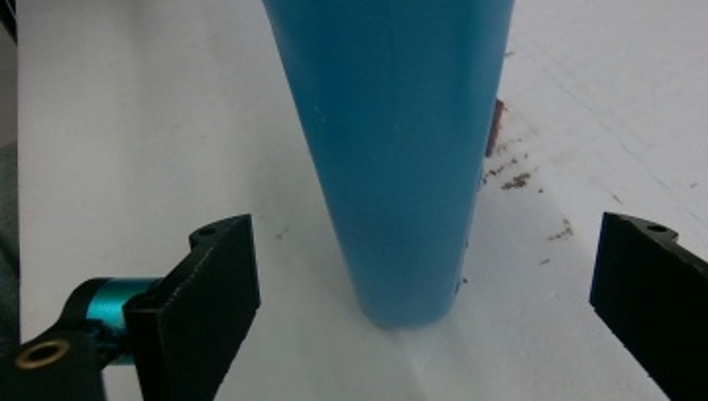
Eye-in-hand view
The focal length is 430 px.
<question>What's the additional depth of the point at x=132, y=254 compared with the point at x=193, y=388 (centimetres)? Just the number.</question>
<answer>14.1</answer>
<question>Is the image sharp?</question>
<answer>No, it looks somewhat soft and grainy.</answer>
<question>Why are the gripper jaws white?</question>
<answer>They aren't white; the gripper jaws are black.</answer>
<question>Camera distance of the point at x=396, y=122 (centimetres)? Just the number.</question>
<answer>8.9</answer>
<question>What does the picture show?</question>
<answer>A smooth blue object stands on a marked whitish surface between two black gripper jaws.</answer>
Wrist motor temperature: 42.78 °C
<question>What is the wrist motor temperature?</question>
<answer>The wrist motor temperature is 42.78 °C.</answer>
